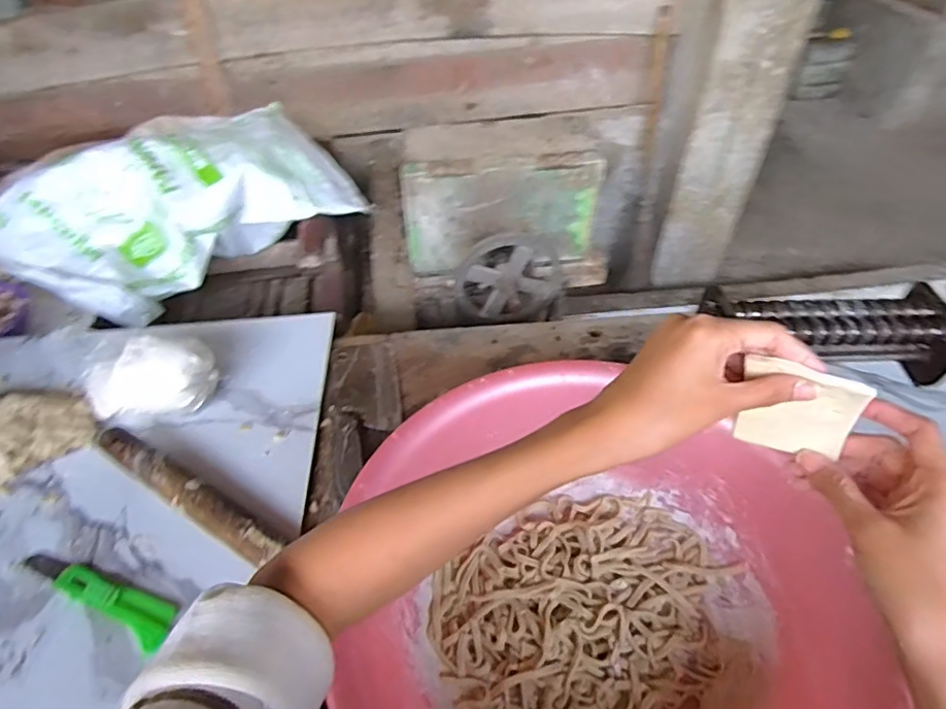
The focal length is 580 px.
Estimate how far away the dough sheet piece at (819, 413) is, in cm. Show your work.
Edges: (743, 360), (876, 395)
Physical span: about 7.7 cm
Span in pixels = sqrt((876 - 743)^2 + (395 - 360)^2) = 138 px
Depth = focal length * physical span / span in pixels = 580 * 7.7 / 138 = 32.4 cm
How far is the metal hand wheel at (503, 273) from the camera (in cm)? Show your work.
Edges: (455, 277), (566, 278)
Physical span: about 20.6 cm
Span in pixels = sqrt((566 - 455)^2 + (278 - 277)^2) = 111 px
Depth = focal length * physical span / span in pixels = 580 * 20.6 / 111 = 107.6 cm
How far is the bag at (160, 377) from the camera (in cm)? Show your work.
Edges: (83, 383), (219, 369)
Physical span: about 16.1 cm
Span in pixels = sqrt((219 - 83)^2 + (383 - 369)^2) = 137 px
Depth = focal length * physical span / span in pixels = 580 * 16.1 / 137 = 68.2 cm
